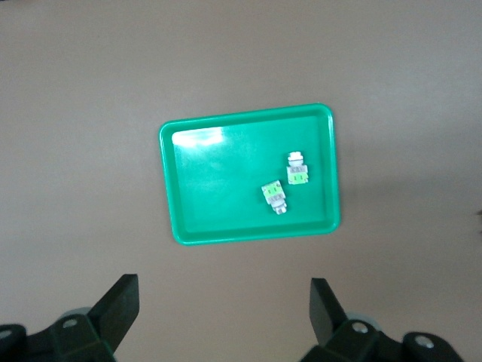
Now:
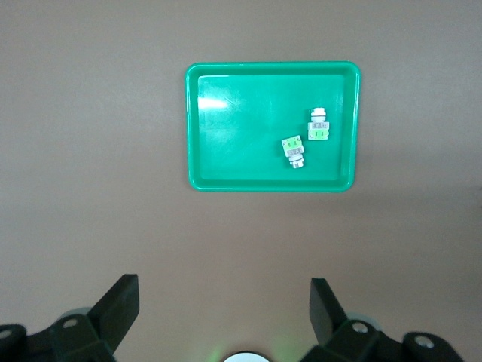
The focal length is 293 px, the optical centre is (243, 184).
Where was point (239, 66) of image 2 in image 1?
[211, 120]
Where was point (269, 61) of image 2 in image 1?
[240, 111]
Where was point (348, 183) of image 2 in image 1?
[335, 224]
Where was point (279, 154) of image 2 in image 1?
[261, 200]
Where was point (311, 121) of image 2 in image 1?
[289, 165]
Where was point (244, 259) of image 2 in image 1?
[238, 309]
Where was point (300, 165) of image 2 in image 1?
[284, 210]
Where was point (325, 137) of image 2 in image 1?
[305, 180]
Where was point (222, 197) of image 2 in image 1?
[209, 248]
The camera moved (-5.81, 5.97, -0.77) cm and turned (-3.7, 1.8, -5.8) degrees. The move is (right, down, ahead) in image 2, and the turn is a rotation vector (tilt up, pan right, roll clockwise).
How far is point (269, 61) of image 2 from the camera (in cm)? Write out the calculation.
Match in image 1: (240, 111)
Lens distortion: small
With the camera's turn undone = (240, 111) rotated by (3.7, -1.8, 5.8) degrees = (239, 90)
Disparity in x = 239 − 269 = -30 px
Pixels from centre = 239 − 243 = -4 px
Depth = (focal length × move right − pixels from centre × move ahead) ÷ disparity = (293 × (-5.81) − (-4) × (-0.77)) ÷ (-30) = (-1702.33 − 3.08) ÷ (-30) = -1705.41 ÷ (-30) = 56.8 cm
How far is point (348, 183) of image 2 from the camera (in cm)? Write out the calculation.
Match in image 1: (335, 224)
Lens distortion: small
With the camera's turn undone = (335, 224) rotated by (3.7, -1.8, 5.8) degrees = (321, 213)
Disparity in y = 213 − 183 = 30 px
Pixels from centre = 213 − 184 = 29 px
Depth = (focal length × move down − pixels from centre × move ahead) ÷ disparity = (293 × 5.97 − 29 × (-0.77)) ÷ 30 = (1749.21 − (-22.33)) ÷ 30 = 1771.54 ÷ 30 = 59.1 cm
